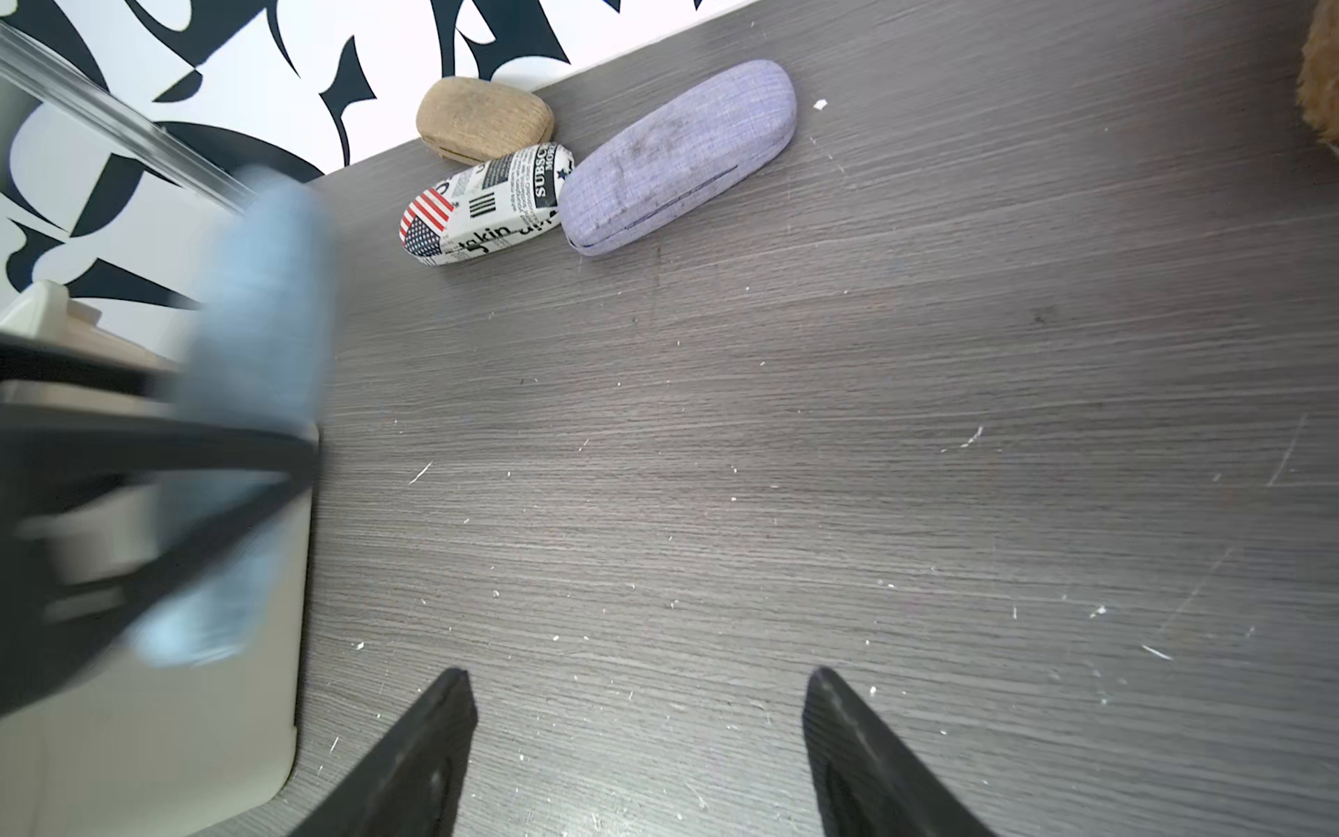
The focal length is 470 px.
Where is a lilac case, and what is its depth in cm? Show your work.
Position in the image: (704, 141)
Edge pixels: (562, 226), (793, 88)
Apparent size = sqrt((793 - 562)**2 + (226 - 88)**2) = 269 px
Actual size ~ 16.0 cm
Depth = focal length * actual size / apparent size = 470 * 16.0 / 269 = 28.0 cm
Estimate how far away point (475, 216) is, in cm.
35.4
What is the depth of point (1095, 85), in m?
0.230
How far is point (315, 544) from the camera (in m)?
0.379
